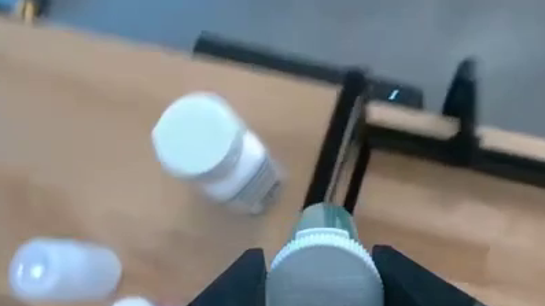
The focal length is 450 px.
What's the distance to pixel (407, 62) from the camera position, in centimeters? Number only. 136.1
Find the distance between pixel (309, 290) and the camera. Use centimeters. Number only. 9.3
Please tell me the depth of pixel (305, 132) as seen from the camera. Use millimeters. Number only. 281
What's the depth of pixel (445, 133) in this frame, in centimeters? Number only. 39.7
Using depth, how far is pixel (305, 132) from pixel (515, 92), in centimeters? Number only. 120.9
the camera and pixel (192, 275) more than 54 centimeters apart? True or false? false
